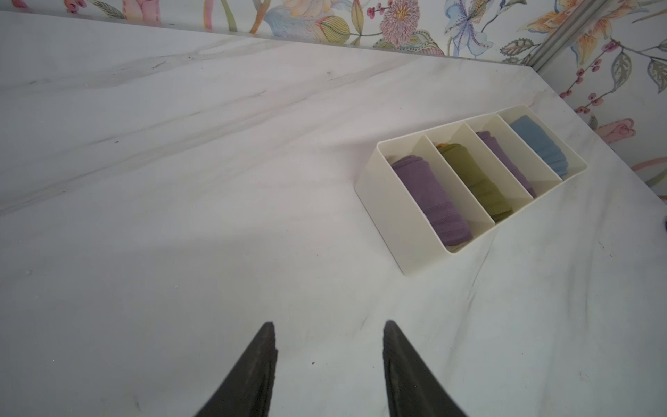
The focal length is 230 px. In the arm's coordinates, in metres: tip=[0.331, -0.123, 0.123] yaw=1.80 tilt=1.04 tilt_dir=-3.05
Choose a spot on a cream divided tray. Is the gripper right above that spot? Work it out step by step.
Cream divided tray: at (415, 245)
Going straight down, the gripper lands at: (295, 349)
Error right in the picture ≈ 0.101 m
Error up in the picture ≈ 0.076 m
Picture right, in the arm's axes = (cos(yaw), sin(yaw)) = (cos(1.80), sin(1.80)) = (-0.227, 0.974)
Picture up, in the arm's axes = (-sin(yaw), cos(yaw)) = (-0.974, -0.227)
Move = error right × picture right + error up × picture up = 0.101 × (-0.227, 0.974) + 0.076 × (-0.974, -0.227) = (-0.097, 0.081) m
New position = tip + move = (0.331, -0.123) + (-0.097, 0.081) = (0.234, -0.042) m
Length of the move = √((-0.097)² + 0.081²) = 0.126 m
Lined up (within 0.02 m)? 0.126 ≥ 0.02, so no
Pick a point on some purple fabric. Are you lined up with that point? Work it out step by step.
Purple fabric: at (485, 135)
Going straight down, the gripper lands at: (295, 349)
Error right in the picture ≈ 0.224 m
Error up in the picture ≈ 0.223 m
Picture right, in the arm's axes = (cos(yaw), sin(yaw)) = (cos(1.80), sin(1.80)) = (-0.227, 0.974)
Picture up, in the arm's axes = (-sin(yaw), cos(yaw)) = (-0.974, -0.227)
Move = error right × picture right + error up × picture up = 0.224 × (-0.227, 0.974) + 0.223 × (-0.974, -0.227) = (-0.268, 0.168) m
New position = tip + move = (0.331, -0.123) + (-0.268, 0.168) = (0.063, 0.045) m
Length of the move = √((-0.268)² + 0.168²) = 0.316 m
Lined up (within 0.02 m)? 0.316 ≥ 0.02, so no
